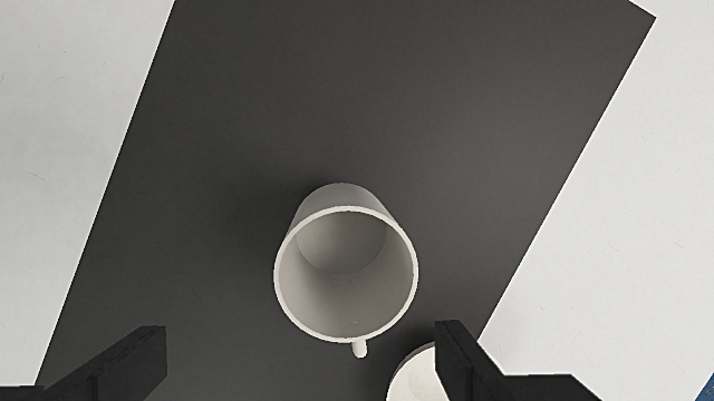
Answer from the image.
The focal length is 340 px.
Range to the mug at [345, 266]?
32.3 cm
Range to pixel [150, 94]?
28.7 cm
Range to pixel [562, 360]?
36.5 cm
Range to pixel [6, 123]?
28.2 cm
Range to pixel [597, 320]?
36.0 cm
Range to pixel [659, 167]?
33.5 cm
